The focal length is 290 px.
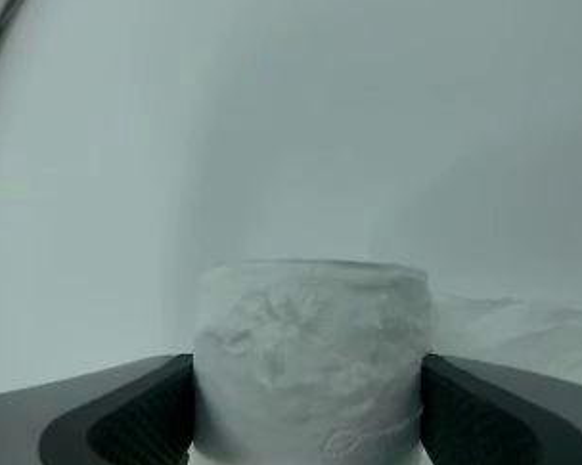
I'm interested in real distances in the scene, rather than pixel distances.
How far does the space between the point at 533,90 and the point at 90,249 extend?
37.0 centimetres

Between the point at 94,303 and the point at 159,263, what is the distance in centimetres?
9.6

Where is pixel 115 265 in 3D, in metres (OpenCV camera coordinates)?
(-0.153, 0.030, 0.234)

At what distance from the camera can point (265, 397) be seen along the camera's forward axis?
6.7 cm

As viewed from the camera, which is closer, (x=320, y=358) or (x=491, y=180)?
(x=320, y=358)

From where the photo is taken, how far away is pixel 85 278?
0.817 feet

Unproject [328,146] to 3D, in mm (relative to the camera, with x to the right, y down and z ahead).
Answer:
(23, -54, 176)

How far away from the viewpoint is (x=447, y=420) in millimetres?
64

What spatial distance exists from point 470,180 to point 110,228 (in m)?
0.281

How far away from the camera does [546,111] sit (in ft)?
0.416

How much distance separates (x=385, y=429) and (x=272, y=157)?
0.164 meters

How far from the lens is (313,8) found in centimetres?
17.9

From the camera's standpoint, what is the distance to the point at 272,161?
0.621 ft

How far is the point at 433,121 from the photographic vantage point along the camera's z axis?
0.153 metres

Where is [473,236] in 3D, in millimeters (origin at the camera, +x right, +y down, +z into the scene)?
(101, 3, 144)

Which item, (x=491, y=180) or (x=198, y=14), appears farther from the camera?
(x=198, y=14)

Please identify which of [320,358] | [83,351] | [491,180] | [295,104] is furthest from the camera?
[83,351]

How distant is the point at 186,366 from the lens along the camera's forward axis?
0.079 m

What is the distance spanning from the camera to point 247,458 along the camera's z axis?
0.066 m

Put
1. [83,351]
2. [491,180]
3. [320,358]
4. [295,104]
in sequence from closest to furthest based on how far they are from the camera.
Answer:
[320,358]
[491,180]
[295,104]
[83,351]

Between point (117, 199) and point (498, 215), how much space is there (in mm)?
288

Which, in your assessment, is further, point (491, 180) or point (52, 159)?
point (52, 159)

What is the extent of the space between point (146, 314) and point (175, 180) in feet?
0.360
